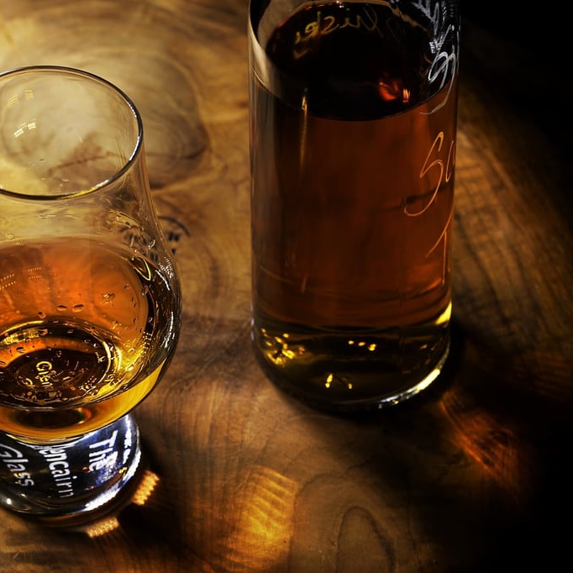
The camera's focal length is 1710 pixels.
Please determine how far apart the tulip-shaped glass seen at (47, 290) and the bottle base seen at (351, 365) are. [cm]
My estimate is 8.4 cm.

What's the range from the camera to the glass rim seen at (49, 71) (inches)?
About 16.8 in from the camera.

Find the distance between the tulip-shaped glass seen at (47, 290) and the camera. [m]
Close to 0.446 m.

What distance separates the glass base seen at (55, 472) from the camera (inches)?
Somewhere near 17.6 in.

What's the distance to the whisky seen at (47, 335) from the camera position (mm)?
444 mm or so.

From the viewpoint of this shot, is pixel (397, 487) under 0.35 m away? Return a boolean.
false

